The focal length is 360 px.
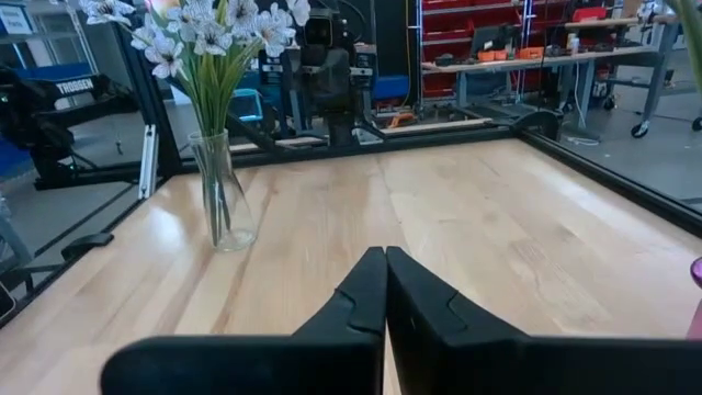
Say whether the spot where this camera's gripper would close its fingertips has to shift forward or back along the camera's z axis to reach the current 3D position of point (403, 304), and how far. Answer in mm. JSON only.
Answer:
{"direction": "back", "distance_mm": 30}

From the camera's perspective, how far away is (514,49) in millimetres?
3085

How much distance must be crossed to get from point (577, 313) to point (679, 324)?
0.231ft

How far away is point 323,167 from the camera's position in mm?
690

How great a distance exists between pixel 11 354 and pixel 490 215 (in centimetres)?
52.1

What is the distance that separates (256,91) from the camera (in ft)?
8.185

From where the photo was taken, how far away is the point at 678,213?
400 mm

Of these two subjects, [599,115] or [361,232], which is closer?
[361,232]

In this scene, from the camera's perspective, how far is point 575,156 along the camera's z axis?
58.1 centimetres

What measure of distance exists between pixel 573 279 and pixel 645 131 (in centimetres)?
382.1

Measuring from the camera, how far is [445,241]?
16.36 inches

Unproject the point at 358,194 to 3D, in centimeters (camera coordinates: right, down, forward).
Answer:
(0.9, -0.8, 56.2)

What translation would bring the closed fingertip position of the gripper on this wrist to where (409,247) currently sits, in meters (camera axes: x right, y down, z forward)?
(0.056, 0.037, 0.304)

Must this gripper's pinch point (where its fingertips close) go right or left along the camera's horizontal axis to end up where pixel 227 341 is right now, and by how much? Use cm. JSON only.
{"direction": "left", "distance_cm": 2.3}

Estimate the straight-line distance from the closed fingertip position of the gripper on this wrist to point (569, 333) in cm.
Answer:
25.2

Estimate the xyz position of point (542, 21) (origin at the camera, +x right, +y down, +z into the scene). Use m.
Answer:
(1.914, -1.799, 3.542)

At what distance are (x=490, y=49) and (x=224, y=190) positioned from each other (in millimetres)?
3450

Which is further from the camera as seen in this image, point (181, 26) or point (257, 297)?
point (257, 297)

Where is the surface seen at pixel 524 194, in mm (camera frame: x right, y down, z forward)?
(247, -7, 506)

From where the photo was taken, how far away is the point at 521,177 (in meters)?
0.563

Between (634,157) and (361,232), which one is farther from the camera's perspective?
(634,157)

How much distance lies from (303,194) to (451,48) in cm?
368.9

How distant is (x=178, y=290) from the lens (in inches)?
14.97

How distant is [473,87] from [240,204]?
3508 millimetres

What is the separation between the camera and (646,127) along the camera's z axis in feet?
10.403

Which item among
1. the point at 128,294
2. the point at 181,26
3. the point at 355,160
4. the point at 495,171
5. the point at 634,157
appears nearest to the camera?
the point at 181,26

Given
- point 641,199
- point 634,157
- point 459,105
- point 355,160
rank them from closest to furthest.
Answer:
point 641,199
point 355,160
point 634,157
point 459,105
